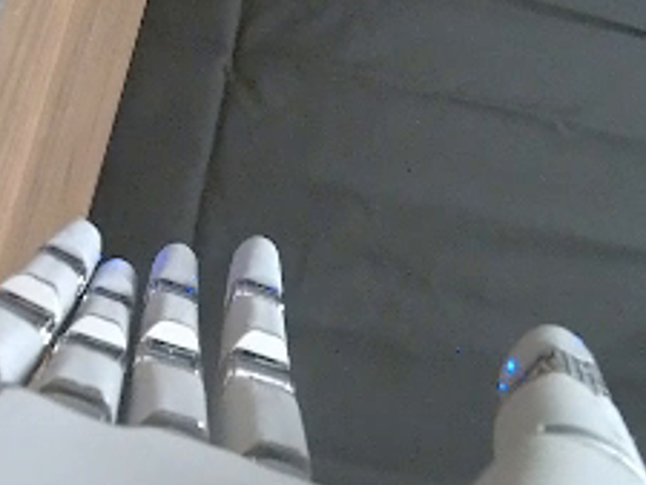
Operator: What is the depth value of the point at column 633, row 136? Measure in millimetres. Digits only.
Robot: 590
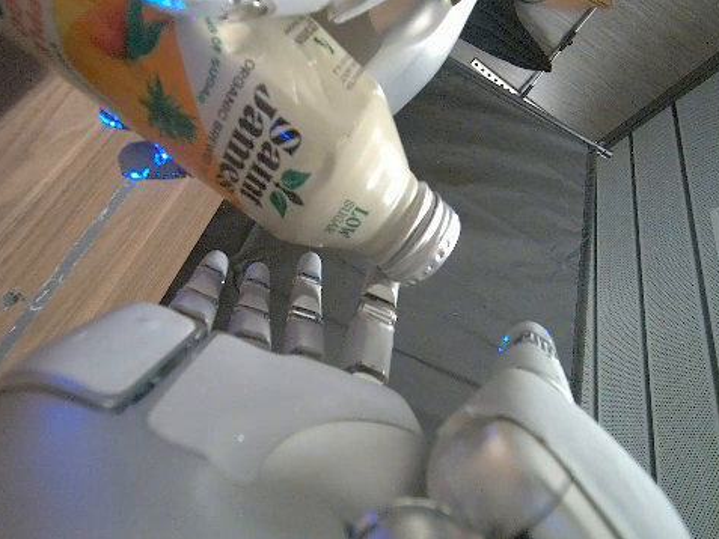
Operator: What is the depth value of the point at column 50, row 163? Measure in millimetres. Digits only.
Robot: 204
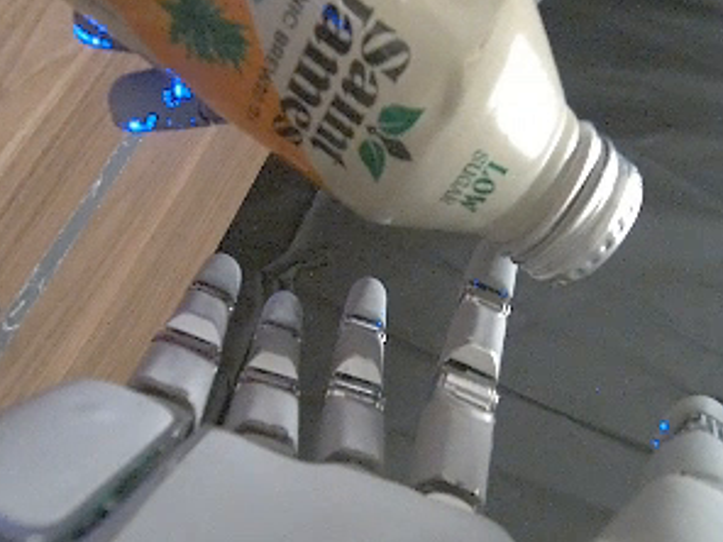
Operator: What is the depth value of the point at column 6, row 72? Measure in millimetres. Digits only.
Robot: 242
